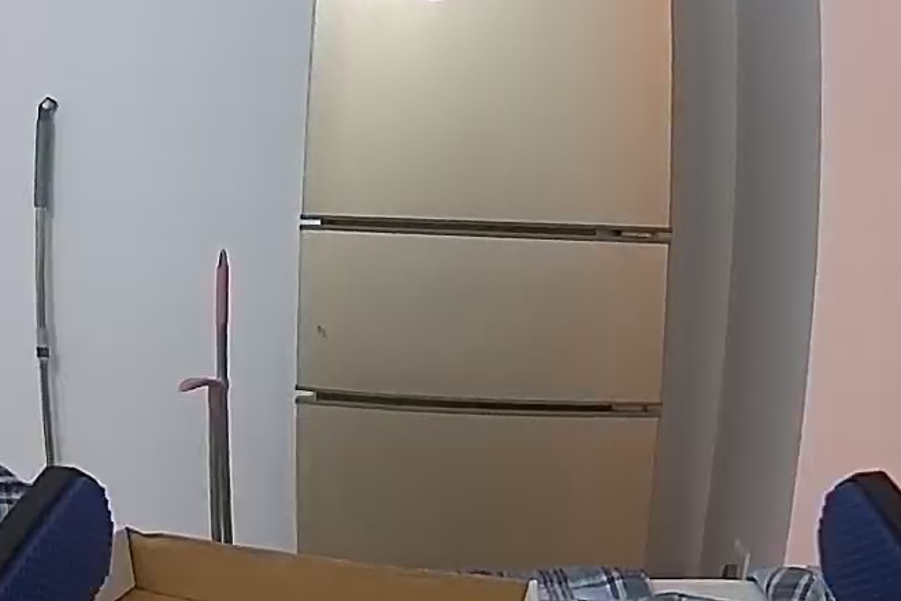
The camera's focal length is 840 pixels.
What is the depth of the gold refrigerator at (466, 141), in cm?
118.9
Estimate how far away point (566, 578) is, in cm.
52.3
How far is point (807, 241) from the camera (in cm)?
128.0
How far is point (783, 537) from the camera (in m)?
1.25
